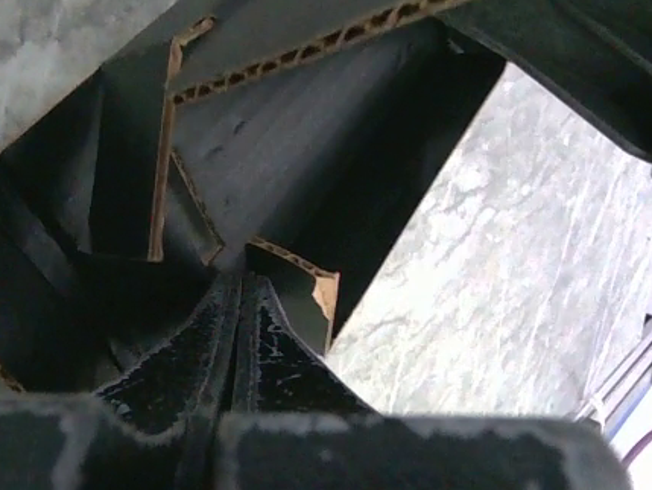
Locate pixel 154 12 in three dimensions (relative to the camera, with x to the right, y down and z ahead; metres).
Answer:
(-0.037, -0.050, 0.137)

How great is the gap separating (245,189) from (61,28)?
0.212 ft

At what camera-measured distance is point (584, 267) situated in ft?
1.385

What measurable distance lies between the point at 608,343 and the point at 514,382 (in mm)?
183

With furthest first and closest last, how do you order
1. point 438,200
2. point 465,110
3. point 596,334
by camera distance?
point 596,334 > point 438,200 > point 465,110

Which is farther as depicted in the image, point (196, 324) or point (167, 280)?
point (167, 280)

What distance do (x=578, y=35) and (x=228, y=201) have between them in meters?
0.111

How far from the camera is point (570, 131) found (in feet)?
1.153

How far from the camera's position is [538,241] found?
1.155 ft

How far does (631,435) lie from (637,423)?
1.5cm

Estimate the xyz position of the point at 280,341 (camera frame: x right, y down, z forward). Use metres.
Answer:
(-0.007, 0.015, 0.102)

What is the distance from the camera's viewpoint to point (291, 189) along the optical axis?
18.6 cm

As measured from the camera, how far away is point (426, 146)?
20.2cm

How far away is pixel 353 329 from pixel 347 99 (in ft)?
0.267

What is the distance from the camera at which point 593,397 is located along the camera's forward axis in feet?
1.718

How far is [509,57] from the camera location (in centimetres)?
20.7

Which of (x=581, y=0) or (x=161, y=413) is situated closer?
(x=161, y=413)

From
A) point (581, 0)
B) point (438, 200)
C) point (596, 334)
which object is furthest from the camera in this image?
point (596, 334)

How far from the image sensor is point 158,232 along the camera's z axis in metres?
0.102

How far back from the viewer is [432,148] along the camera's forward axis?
0.202 m

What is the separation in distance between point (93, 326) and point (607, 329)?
44.8 cm

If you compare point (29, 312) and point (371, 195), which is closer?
point (29, 312)

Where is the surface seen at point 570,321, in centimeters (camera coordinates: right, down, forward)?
(15.3, 4.8, 43.0)
